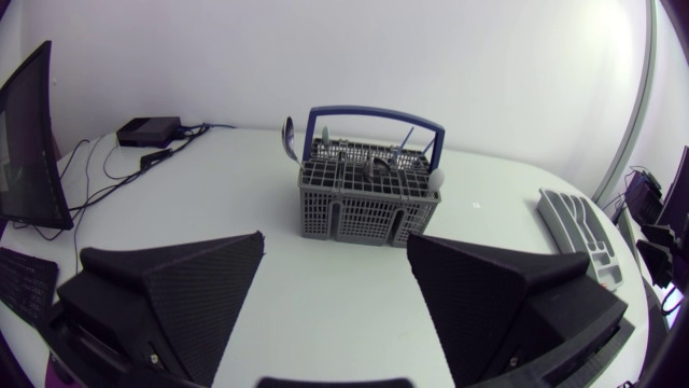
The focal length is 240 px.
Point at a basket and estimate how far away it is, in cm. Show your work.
Pixel: (369, 199)
Edges: (300, 169), (440, 183)
Apparent span = sqrt((440 - 300)^2 + (183 - 169)^2) = 141 px
Actual span: about 22.2 cm
Depth = focal length * actual span / apparent span = 240 * 22.2 / 141 = 37.8 cm
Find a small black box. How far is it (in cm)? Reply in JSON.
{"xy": [150, 132], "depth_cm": 58.5}
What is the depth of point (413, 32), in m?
0.548
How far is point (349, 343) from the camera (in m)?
0.274
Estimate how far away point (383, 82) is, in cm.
64.1
